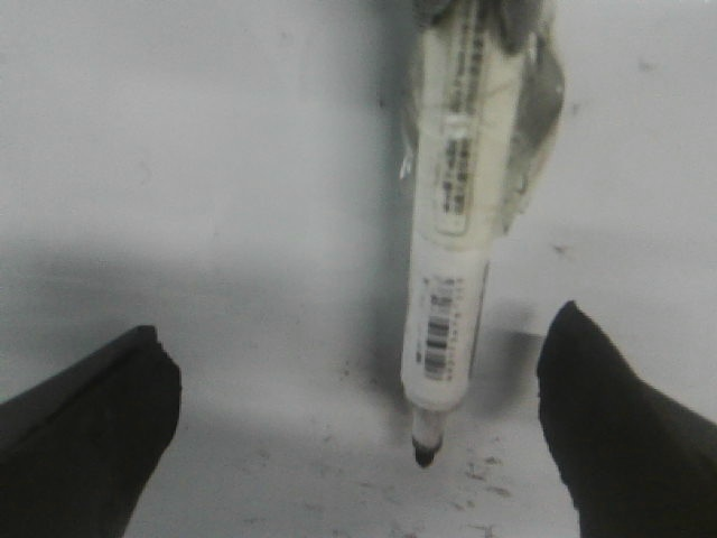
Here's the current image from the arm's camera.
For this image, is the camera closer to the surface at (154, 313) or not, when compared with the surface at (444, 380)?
no
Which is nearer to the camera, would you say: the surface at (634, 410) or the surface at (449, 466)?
the surface at (634, 410)
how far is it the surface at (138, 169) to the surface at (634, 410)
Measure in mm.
I get 110mm.
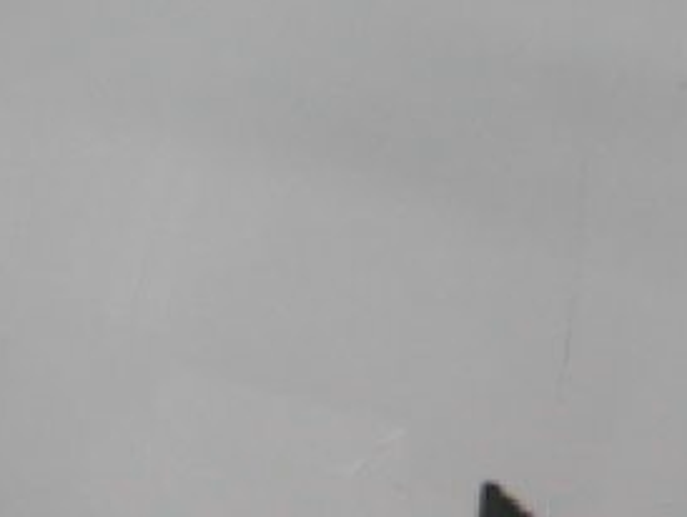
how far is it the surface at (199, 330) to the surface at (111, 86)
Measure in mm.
I get 95mm.
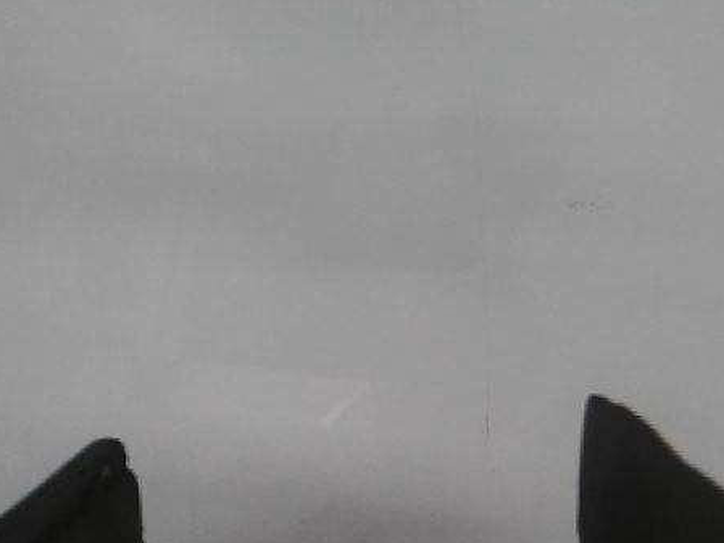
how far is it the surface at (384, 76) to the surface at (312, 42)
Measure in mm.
I get 27mm.
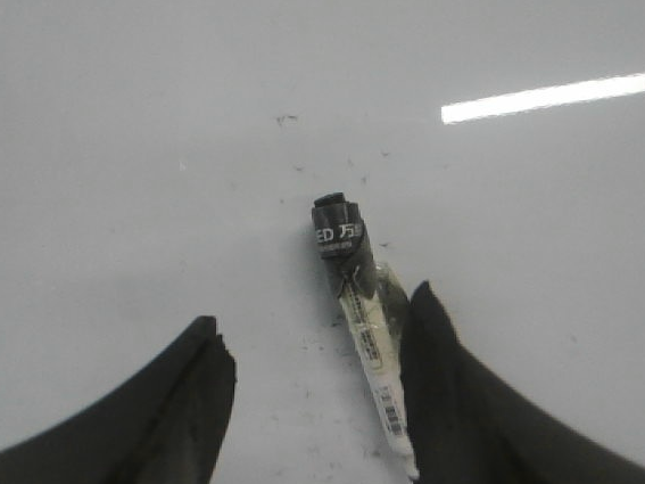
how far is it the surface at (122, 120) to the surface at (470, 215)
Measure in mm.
I get 164mm.
